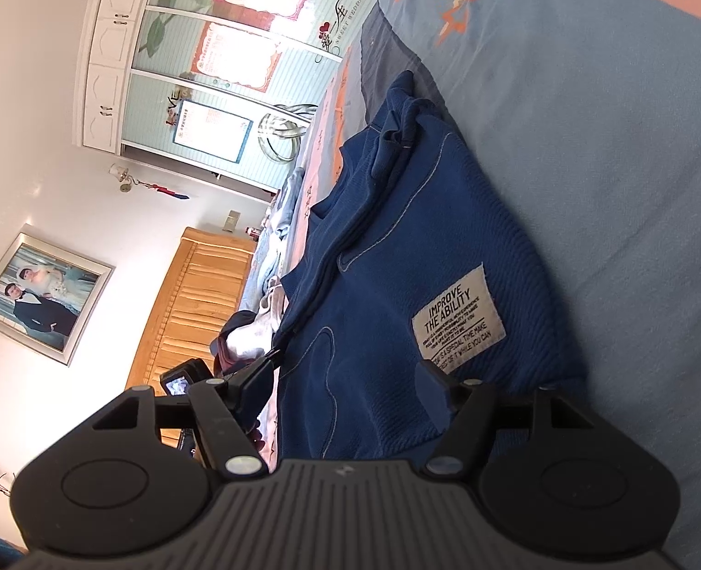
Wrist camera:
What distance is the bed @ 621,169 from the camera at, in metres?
It's 0.109 metres away.

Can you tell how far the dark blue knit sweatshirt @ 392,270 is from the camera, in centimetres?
Roughly 27.1 centimetres from the viewpoint.

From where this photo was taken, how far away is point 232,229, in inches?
I'd estimate 101.7 inches.

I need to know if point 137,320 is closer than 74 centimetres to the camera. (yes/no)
No

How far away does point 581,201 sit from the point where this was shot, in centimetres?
Depth: 13.0 centimetres.

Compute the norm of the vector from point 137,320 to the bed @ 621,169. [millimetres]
2203 millimetres

